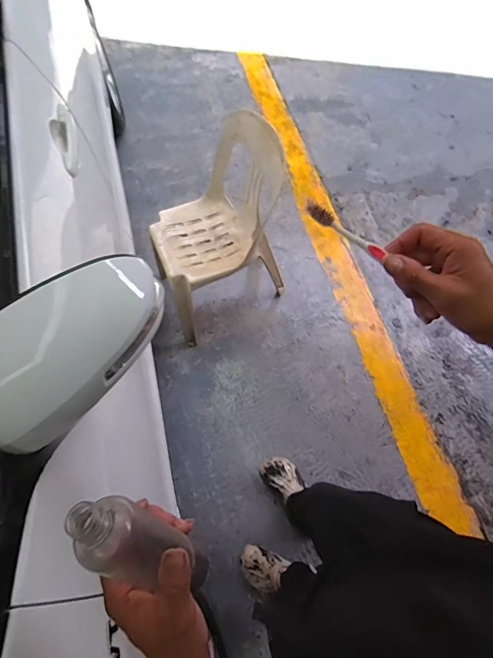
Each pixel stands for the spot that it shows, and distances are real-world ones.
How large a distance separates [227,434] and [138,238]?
3.698 feet

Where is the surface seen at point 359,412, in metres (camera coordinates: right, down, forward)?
(0.483, 0.356, 1.617)

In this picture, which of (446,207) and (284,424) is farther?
(446,207)

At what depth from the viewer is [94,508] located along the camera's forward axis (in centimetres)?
25.5

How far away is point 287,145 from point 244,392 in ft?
5.407

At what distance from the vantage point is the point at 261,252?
1.608 meters

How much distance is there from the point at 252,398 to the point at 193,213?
2.716ft

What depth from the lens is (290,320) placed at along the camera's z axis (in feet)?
6.054

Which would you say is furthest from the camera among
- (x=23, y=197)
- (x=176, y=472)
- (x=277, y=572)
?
(x=176, y=472)

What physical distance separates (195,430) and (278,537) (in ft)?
1.713

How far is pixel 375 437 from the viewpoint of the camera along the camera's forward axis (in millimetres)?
1568

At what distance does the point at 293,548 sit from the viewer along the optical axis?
55.16 inches

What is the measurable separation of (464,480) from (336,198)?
1.559 m

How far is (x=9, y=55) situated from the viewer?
857 mm

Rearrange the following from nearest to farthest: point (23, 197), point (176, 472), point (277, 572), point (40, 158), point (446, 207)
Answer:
point (23, 197) < point (40, 158) < point (277, 572) < point (176, 472) < point (446, 207)

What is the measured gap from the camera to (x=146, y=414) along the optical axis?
1.045m

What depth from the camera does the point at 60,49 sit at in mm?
1620

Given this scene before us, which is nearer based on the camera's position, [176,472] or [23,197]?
[23,197]

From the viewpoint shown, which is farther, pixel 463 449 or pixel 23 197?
pixel 463 449

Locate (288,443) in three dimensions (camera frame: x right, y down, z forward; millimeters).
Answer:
(176, 476, 1586)

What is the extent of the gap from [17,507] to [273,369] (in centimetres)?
131.5

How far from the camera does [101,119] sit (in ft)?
5.892

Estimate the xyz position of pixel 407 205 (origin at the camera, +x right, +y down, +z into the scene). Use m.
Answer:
(0.938, -0.719, 2.209)
